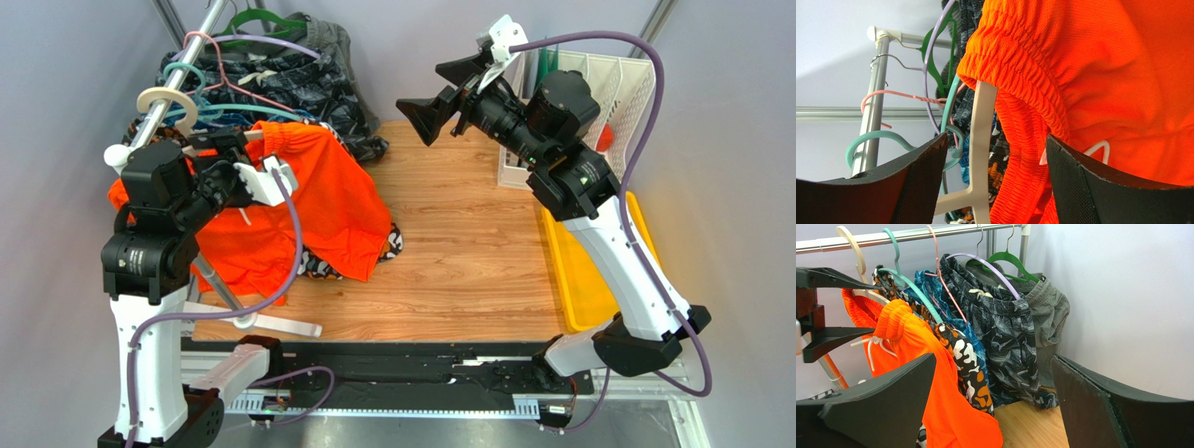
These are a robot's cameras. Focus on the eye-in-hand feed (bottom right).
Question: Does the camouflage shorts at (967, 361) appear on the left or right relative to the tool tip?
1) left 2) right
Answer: 1

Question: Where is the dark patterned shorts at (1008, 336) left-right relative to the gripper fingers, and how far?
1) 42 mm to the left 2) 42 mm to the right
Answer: 2

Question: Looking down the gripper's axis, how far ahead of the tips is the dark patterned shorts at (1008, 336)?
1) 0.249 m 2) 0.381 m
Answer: 1

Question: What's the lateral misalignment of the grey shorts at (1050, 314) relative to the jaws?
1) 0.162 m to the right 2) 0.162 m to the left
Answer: 1

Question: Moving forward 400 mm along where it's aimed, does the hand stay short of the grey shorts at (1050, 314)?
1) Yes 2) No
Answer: 2

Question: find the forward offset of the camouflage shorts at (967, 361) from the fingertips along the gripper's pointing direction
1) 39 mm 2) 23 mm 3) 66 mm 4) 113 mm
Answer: 4

